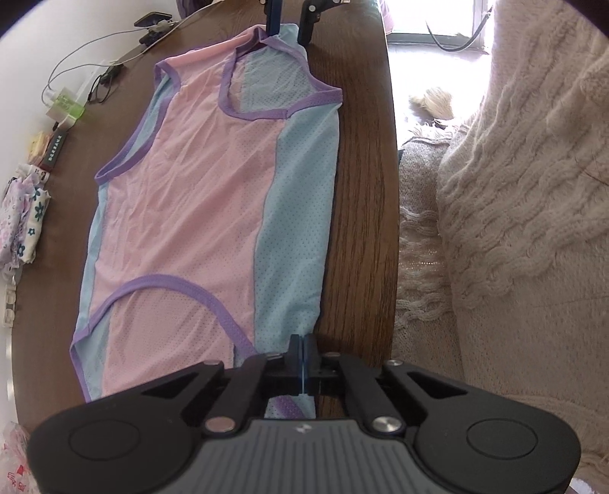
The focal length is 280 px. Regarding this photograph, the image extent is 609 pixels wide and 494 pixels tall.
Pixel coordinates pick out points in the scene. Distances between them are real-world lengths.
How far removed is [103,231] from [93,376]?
16.6 centimetres

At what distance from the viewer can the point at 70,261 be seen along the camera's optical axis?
294mm

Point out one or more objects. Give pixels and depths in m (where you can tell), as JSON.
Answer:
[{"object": "wooden counter", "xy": [358, 190], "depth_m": 0.183}, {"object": "cream cable-knit blanket", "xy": [514, 190]}]

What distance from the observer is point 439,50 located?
948 mm

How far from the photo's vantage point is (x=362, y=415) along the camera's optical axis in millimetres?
64

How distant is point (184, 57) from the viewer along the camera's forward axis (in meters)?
0.273

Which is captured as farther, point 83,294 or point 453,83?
point 453,83

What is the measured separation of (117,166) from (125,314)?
199mm

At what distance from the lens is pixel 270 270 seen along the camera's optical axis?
18.9 centimetres

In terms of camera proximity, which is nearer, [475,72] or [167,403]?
[167,403]

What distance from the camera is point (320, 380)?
10.1cm

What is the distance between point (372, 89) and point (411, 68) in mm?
1187

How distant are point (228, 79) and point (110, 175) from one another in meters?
0.183

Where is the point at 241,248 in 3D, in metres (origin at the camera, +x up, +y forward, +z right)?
(0.018, 0.199, -0.046)

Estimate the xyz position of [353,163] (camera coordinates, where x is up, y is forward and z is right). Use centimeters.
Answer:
(7.8, 18.7, 3.5)

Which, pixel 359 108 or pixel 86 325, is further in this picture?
pixel 86 325

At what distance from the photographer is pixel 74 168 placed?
35.8 cm

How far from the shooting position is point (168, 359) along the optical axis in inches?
7.99
